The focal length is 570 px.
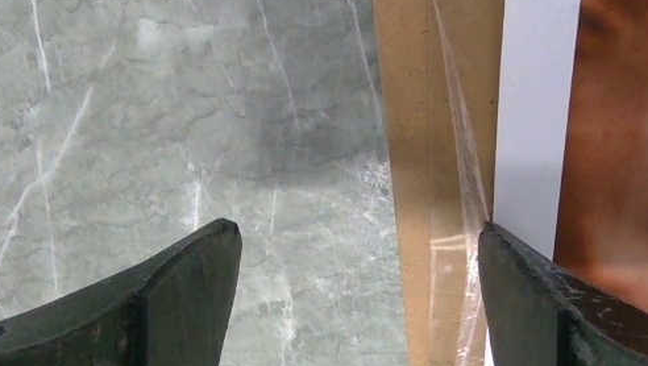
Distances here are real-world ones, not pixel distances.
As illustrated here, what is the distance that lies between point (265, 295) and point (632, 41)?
0.424 feet

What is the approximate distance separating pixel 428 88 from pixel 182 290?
2.83 inches

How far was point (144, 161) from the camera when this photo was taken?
17.6cm

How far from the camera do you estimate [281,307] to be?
0.613ft

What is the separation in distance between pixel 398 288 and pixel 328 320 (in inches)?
1.09

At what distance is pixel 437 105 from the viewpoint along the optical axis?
0.450 ft

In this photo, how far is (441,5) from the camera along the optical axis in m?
0.124

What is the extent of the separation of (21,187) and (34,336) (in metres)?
0.135

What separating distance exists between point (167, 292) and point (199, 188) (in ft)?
0.243

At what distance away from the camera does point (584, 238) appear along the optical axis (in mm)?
139

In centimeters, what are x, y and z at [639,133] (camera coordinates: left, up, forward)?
(-7.2, 1.1, 12.3)

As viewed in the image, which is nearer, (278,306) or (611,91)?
(611,91)

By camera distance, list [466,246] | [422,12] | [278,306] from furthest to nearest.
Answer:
[278,306]
[466,246]
[422,12]

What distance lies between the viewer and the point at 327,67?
14.5 cm

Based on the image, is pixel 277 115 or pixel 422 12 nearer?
pixel 422 12

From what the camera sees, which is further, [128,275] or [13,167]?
[13,167]

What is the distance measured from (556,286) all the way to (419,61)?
0.207ft

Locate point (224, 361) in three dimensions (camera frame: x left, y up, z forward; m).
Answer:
(0.034, -0.063, 0.207)

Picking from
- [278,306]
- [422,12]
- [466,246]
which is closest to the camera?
[422,12]

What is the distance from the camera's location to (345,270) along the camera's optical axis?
17.2 cm

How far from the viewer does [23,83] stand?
0.176 m

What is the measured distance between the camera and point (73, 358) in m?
0.073

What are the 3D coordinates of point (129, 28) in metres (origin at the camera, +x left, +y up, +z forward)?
(0.052, 0.042, 0.157)
